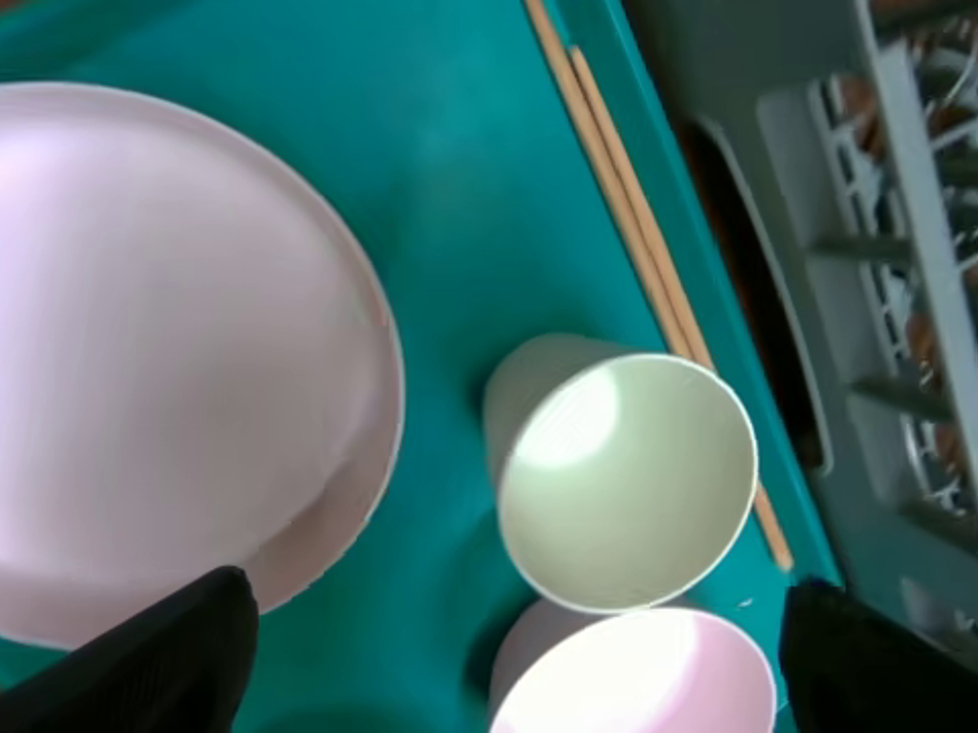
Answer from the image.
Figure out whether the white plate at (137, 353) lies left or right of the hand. Going by the photo, left.
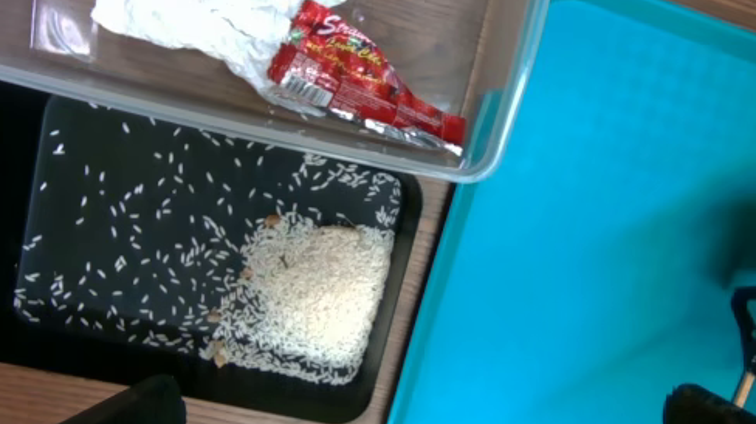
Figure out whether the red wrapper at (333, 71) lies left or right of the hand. Going by the photo, left.
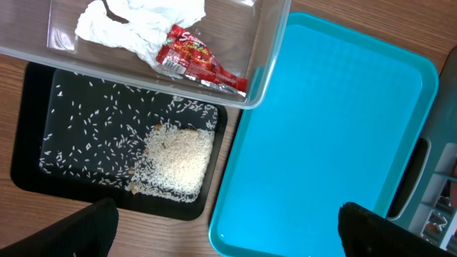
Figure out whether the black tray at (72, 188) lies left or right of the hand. Going by the photo, left.
